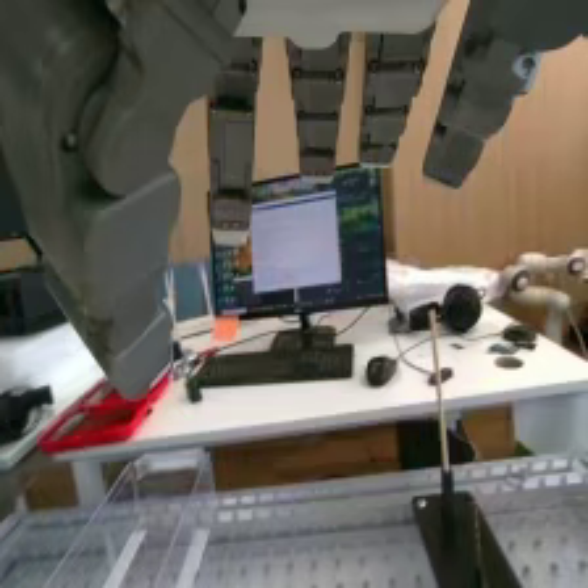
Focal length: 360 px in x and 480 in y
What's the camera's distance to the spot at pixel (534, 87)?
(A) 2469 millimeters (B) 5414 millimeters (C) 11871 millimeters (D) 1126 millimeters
(A)
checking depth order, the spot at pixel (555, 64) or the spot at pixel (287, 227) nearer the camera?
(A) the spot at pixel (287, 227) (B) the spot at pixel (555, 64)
(A)
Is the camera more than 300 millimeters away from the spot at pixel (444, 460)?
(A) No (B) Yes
(B)
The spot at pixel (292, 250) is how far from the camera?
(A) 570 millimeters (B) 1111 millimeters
(B)
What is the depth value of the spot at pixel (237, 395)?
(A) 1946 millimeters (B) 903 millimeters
(B)
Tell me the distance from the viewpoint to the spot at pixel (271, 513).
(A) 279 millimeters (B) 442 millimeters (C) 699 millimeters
(B)
